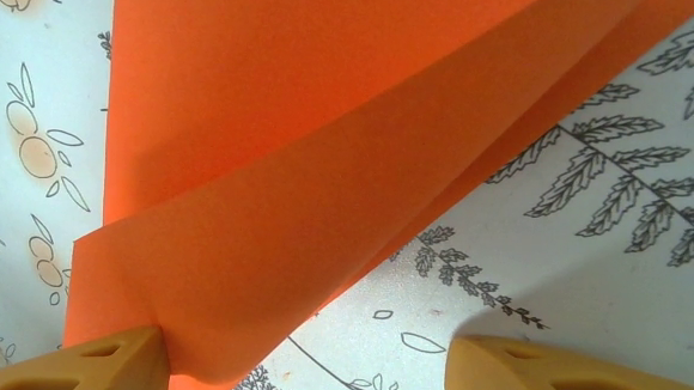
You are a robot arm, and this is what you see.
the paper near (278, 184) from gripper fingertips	0.036m
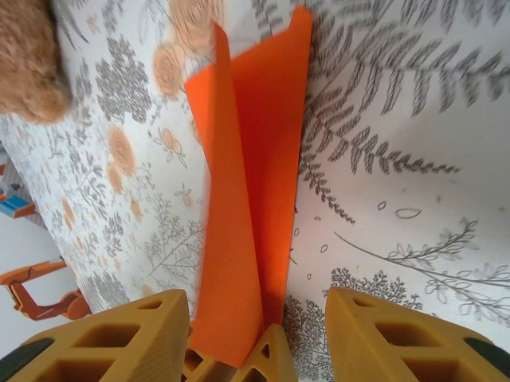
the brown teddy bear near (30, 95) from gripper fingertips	0.275m
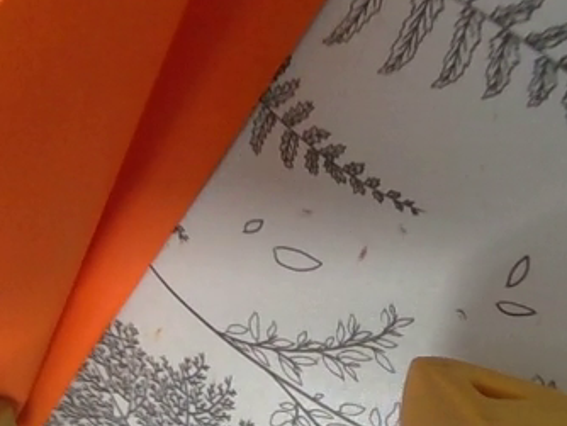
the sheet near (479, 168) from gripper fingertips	0.051m
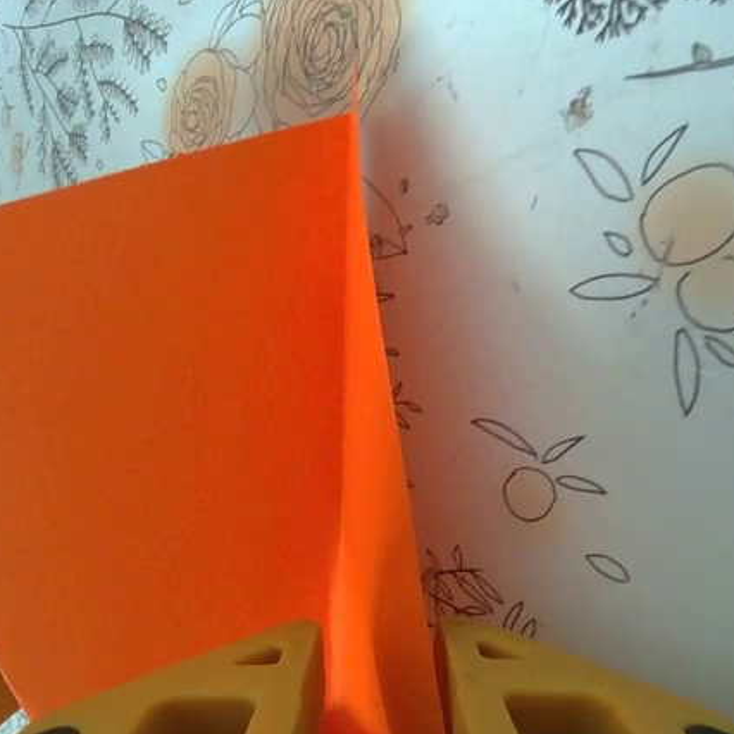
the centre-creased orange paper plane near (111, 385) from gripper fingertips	0.053m
